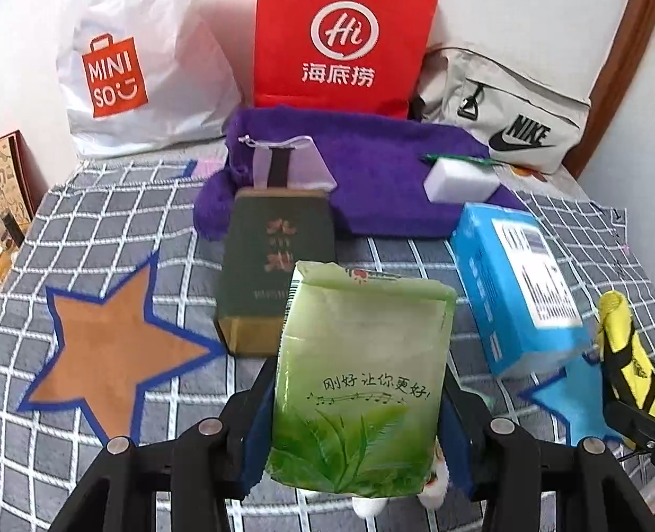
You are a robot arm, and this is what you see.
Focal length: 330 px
Prompt: What's the depth of pixel 461,274 in this frame?
Response: 11.8 inches

Prompt: Of the two, pixel 215,33 and pixel 566,166, which one is farther back?
Response: pixel 566,166

Prompt: How far from the camera would you say pixel 514,441 is?
Response: 2.5 inches

Prompt: dist pixel 435,267 to pixel 566,166?
Response: 25.2 inches

Prompt: Can you tell how far pixel 415,49 is from the camera?
Response: 14.1 inches

Prompt: does pixel 435,267 exceed 30 inches in distance from the camera
(Y/N)
Response: N

Prompt: Depth reading at pixel 276,74?
Response: 15.1 inches

